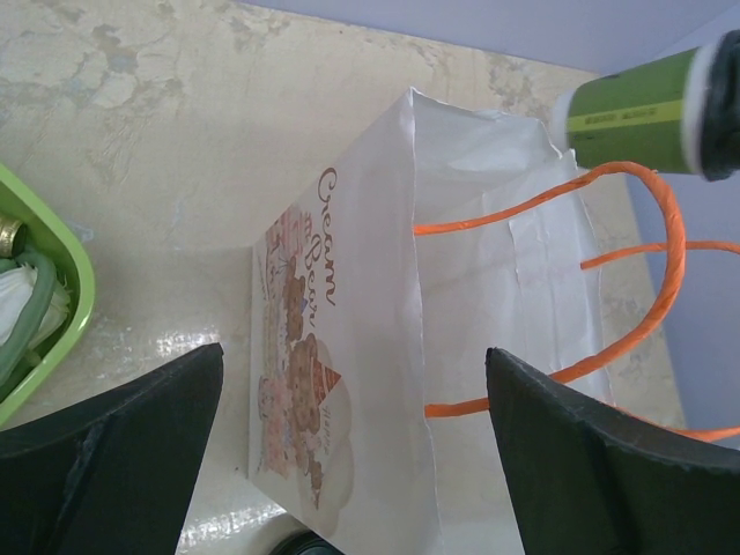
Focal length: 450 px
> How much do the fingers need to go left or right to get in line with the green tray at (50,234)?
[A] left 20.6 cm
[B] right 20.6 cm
A
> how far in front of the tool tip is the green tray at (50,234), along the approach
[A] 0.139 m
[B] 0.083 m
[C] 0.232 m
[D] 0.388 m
A
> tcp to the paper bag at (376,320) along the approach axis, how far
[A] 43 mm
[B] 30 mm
A
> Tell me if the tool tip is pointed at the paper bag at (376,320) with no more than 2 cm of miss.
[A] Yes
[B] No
B
